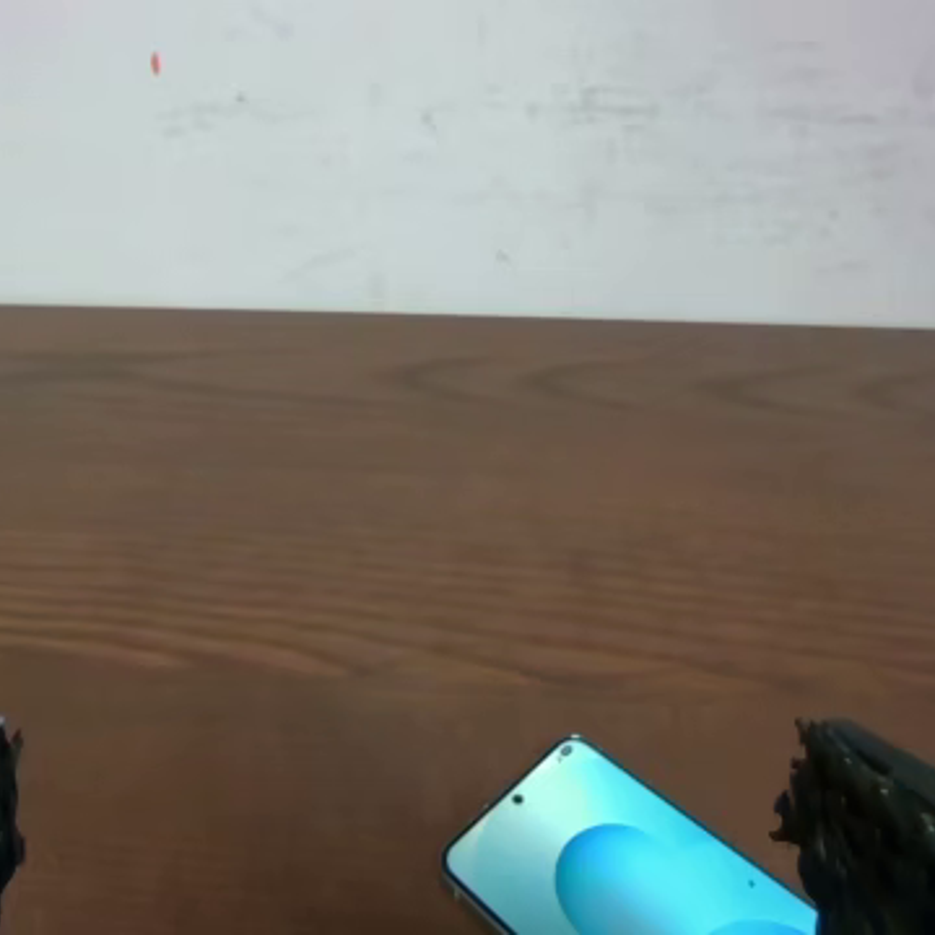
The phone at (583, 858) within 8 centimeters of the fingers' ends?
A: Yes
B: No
B
